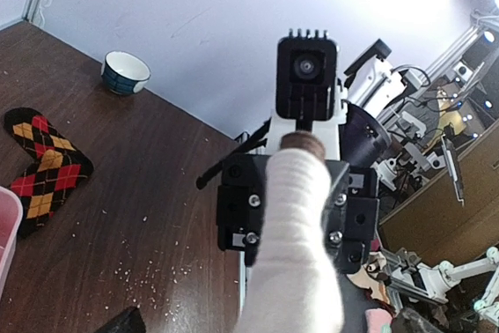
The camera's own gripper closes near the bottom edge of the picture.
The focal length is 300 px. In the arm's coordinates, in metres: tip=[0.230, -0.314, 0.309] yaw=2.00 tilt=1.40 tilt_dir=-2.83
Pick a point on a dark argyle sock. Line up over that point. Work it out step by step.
Dark argyle sock: at (48, 181)
Going straight down, the gripper lands at: (269, 329)
Gap right in the picture ≈ -0.192 m
Gap up in the picture ≈ 0.227 m
Picture right, in the arm's axes = (cos(yaw), sin(yaw)) = (cos(2.00), sin(2.00)) = (-0.416, 0.909)
Picture up, in the arm's axes = (-sin(yaw), cos(yaw)) = (-0.909, -0.416)
Move = gap right × picture right + gap up × picture up = -0.192 × (-0.416, 0.909) + 0.227 × (-0.909, -0.416) = (-0.126, -0.269) m
Target = tip + move = (0.230, -0.314) + (-0.126, -0.269) = (0.104, -0.583) m
Distance to move = √((-0.126)² + (-0.269)²) = 0.297 m
Already lined up (within 0.02 m)? 0.297 ≥ 0.02, so no
